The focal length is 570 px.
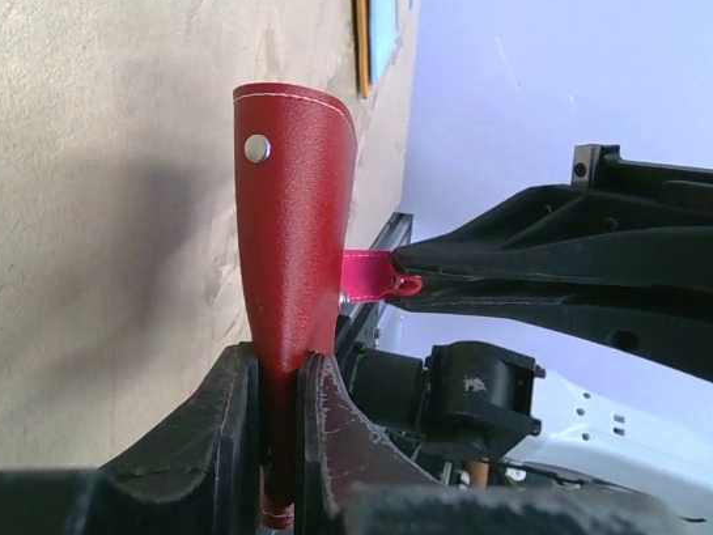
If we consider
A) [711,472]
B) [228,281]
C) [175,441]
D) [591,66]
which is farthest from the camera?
[591,66]

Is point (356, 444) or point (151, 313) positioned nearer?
point (356, 444)

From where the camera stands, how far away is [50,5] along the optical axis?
0.423 ft

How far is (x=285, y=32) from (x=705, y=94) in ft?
1.674

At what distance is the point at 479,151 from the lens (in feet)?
2.219

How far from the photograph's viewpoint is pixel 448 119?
67.1 centimetres

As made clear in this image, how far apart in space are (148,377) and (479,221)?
0.457 feet

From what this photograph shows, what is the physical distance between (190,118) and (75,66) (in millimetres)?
60

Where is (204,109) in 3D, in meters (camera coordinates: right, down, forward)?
(-0.057, -0.059, 0.208)

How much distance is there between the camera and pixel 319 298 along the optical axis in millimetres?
138

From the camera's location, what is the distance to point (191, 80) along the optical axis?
0.195m

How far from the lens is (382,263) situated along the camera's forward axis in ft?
0.679

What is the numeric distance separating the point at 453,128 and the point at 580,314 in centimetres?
50.9

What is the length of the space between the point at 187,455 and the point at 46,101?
0.103 metres

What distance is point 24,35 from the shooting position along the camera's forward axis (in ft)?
0.405

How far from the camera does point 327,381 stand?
0.113 m

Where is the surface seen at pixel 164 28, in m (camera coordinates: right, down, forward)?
(-0.061, -0.076, 0.174)

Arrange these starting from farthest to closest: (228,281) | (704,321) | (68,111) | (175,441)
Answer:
(228,281) > (704,321) > (68,111) > (175,441)

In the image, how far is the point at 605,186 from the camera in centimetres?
22.8

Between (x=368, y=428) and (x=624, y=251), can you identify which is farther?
(x=624, y=251)

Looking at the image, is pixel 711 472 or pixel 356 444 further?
pixel 711 472

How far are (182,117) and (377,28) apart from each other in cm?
23.4

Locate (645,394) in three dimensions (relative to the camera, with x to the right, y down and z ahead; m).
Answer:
(0.363, 0.160, 0.738)
